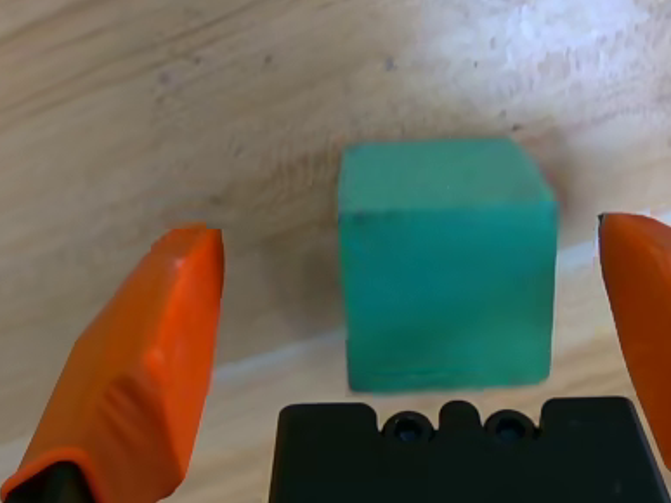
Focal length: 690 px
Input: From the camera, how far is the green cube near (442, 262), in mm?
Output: about 125 mm
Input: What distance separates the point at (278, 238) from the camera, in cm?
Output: about 16.9 cm
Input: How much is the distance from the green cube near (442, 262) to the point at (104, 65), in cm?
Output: about 8.8 cm
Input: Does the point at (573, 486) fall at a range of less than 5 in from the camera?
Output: yes
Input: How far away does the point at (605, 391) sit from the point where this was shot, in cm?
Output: about 18.6 cm
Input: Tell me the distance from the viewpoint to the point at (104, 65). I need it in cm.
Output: about 15.2 cm
